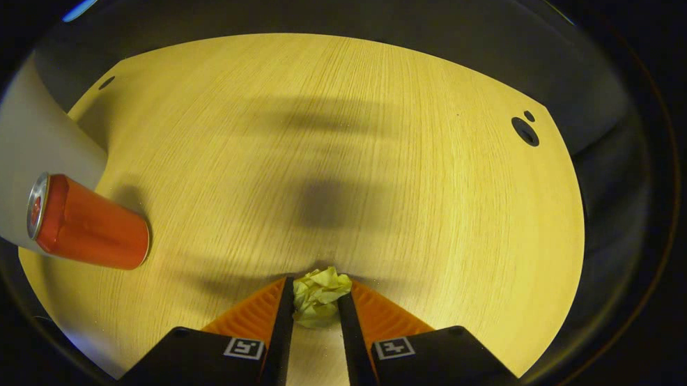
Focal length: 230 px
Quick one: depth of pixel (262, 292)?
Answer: Approximately 4 in.
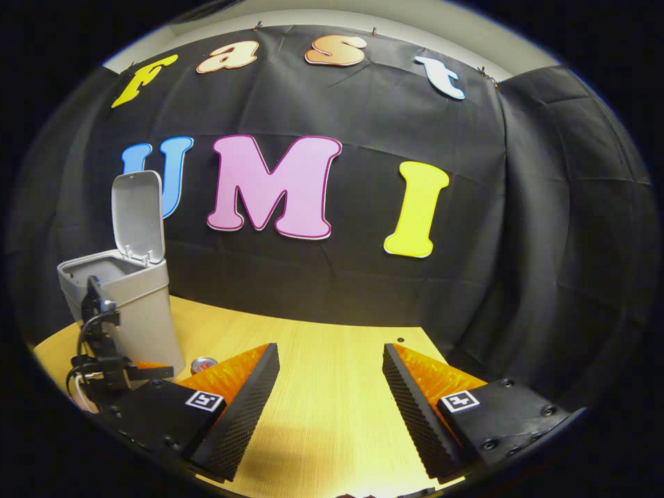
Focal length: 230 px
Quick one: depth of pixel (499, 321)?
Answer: Approximately 23 in.
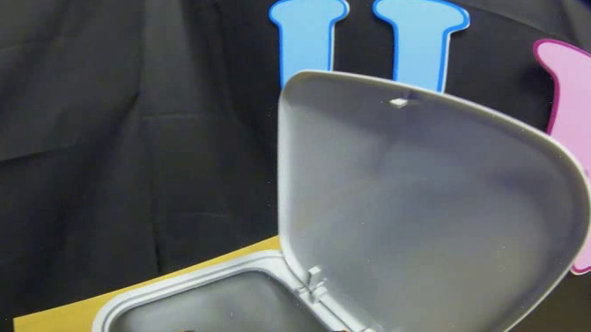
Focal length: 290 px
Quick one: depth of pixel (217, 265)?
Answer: Approximately 9 in.
